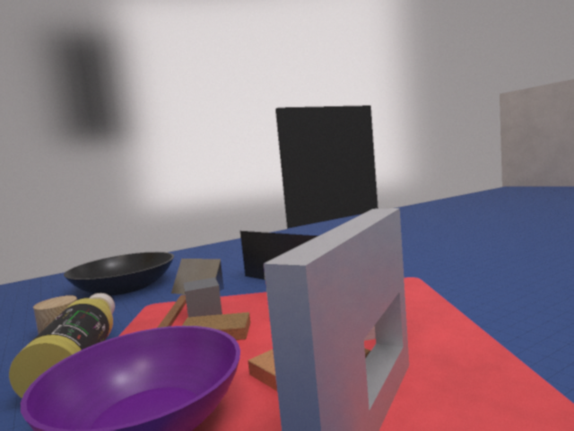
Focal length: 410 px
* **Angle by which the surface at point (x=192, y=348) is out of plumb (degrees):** 31
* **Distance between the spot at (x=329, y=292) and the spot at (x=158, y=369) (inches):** 7.8
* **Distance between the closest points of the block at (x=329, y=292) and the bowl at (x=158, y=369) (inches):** 2.3
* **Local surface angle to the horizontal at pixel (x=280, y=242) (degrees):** 90
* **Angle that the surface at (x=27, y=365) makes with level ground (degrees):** 90
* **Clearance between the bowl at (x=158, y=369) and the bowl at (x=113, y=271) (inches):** 9.2
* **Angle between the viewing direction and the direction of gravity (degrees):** 82
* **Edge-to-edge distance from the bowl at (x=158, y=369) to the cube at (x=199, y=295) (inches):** 4.1
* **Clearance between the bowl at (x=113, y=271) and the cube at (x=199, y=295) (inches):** 4.4
